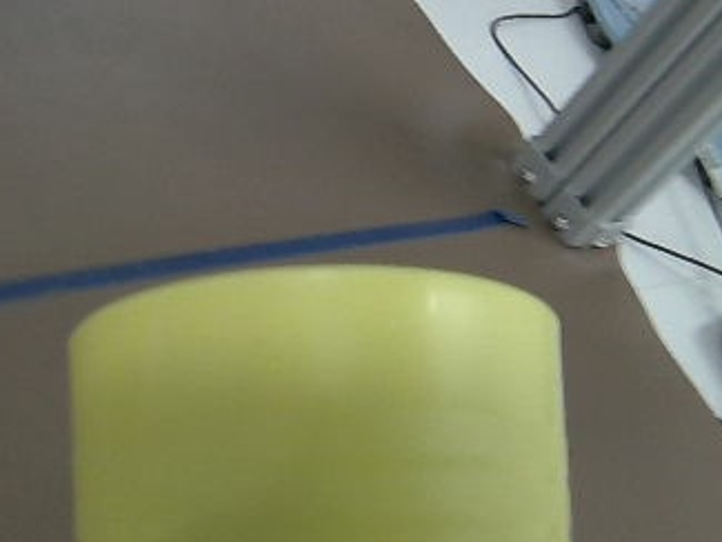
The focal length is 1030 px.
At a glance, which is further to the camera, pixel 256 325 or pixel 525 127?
pixel 525 127

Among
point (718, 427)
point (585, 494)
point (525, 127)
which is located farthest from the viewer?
point (525, 127)

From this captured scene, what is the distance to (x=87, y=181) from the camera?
44.5cm

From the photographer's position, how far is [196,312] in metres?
0.119

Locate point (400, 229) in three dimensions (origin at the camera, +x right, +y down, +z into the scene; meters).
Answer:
(0.020, -0.021, 0.525)

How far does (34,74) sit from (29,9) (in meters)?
0.048

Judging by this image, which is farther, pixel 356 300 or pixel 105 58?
pixel 105 58

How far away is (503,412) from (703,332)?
0.687 metres

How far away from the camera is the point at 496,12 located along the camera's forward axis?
3.085 feet

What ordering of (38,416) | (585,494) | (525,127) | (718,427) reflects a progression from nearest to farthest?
1. (38,416)
2. (585,494)
3. (718,427)
4. (525,127)

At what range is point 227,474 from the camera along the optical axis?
11.5 centimetres

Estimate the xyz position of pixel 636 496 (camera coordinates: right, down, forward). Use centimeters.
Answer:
(12.1, 10.0, 48.6)

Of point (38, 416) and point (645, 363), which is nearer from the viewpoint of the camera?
point (38, 416)

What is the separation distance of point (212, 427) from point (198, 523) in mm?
11

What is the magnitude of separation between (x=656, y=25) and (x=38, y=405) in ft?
1.119

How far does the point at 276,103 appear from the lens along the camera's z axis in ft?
1.774

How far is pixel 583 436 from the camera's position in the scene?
0.494m

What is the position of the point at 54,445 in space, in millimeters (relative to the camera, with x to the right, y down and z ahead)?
(-109, 63, 363)

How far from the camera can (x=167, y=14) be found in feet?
1.791

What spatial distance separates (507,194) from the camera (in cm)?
58.5

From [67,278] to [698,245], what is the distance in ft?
1.897

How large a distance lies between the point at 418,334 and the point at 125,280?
32.1 centimetres

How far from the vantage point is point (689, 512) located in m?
0.496
